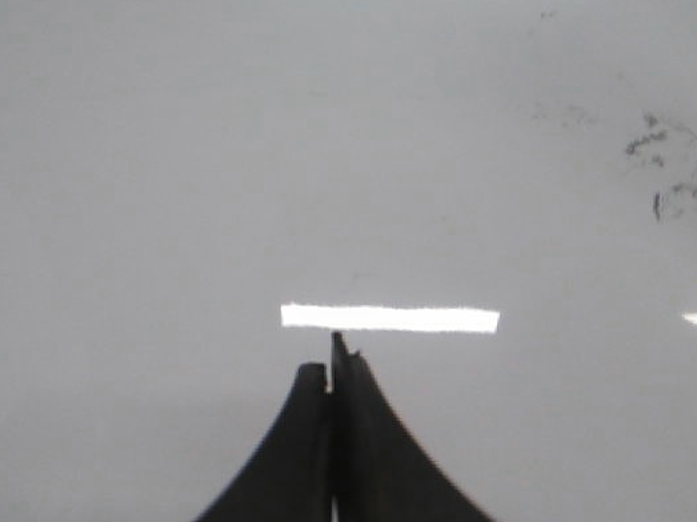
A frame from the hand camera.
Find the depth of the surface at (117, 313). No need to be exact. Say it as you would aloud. Thirty-four centimetres.
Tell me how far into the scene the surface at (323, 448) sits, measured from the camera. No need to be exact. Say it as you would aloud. Nine centimetres.
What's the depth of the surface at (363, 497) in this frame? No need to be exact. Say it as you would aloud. Eight centimetres.
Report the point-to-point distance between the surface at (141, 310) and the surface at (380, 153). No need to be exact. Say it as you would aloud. Fifteen centimetres.
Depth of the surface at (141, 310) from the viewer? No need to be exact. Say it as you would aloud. Thirty-four centimetres.
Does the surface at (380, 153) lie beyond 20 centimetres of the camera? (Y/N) Y.
